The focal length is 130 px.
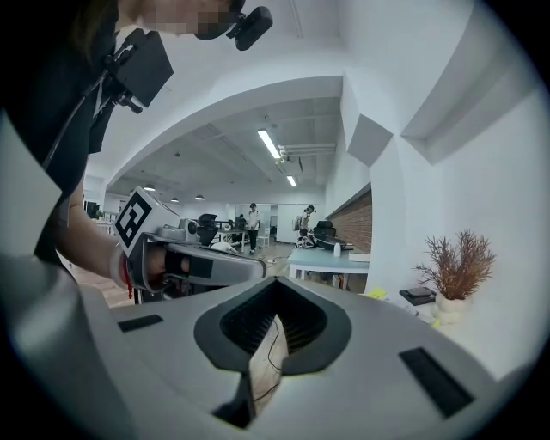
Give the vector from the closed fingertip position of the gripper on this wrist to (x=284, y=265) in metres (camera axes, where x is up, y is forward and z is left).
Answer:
(-1.211, 3.051, -0.190)

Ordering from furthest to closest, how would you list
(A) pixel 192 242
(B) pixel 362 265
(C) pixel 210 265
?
(B) pixel 362 265 > (A) pixel 192 242 > (C) pixel 210 265

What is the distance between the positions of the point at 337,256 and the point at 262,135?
2.68m

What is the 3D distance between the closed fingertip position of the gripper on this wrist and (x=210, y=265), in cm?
5.8

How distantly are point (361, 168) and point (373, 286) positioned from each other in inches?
42.56

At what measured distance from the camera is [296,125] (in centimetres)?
245.4

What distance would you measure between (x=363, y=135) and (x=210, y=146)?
12.828 feet

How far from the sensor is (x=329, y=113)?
1.99 m

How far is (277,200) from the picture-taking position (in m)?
4.68

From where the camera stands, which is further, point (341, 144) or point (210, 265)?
point (341, 144)

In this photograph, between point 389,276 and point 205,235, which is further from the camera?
point 205,235

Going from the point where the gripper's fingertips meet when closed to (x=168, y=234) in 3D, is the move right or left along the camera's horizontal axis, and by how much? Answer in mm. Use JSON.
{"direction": "left", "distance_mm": 117}

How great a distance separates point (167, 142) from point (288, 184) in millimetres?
3869

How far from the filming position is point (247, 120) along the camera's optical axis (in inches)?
94.65

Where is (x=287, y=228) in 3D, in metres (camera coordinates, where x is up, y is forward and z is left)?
(-0.423, 4.564, -0.348)

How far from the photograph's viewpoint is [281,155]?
3.18 metres

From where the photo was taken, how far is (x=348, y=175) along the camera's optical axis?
1695 mm

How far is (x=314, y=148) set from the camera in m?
2.79

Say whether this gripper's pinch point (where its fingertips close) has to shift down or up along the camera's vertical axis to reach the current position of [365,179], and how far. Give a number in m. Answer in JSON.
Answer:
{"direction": "up", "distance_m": 0.397}

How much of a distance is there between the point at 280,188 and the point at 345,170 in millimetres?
3051

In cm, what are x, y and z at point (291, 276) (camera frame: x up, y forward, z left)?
(-49.1, 99.7, -11.5)

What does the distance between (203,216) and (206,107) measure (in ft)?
4.21

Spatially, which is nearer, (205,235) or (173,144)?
(205,235)

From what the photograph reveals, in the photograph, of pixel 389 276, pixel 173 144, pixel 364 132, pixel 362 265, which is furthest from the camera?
pixel 173 144

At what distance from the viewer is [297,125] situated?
2452 millimetres

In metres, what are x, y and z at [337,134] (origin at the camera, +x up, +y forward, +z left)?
(1.721, 2.320, -1.253)

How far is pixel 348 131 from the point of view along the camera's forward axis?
2.512 feet
